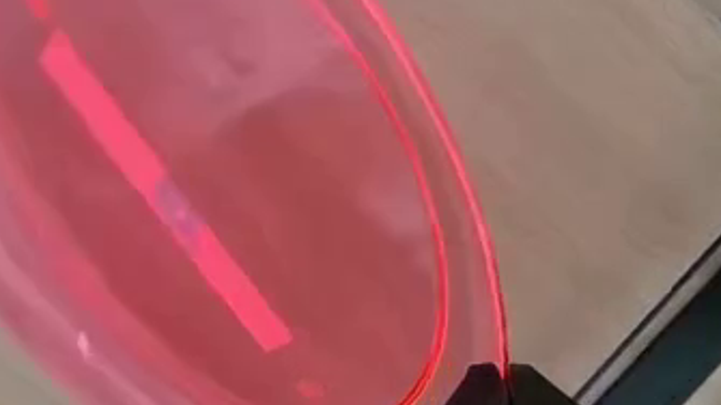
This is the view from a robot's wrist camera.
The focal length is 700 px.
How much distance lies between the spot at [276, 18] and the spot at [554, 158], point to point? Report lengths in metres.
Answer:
0.070 m.
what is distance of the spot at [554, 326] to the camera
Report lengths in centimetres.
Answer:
17.0 cm.
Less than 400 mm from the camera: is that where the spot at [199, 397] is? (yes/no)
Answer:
Yes.
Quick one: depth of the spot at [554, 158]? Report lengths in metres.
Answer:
0.164 m.
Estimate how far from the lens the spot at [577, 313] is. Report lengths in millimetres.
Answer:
169 mm.
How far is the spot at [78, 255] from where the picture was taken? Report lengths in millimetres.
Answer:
181 mm.
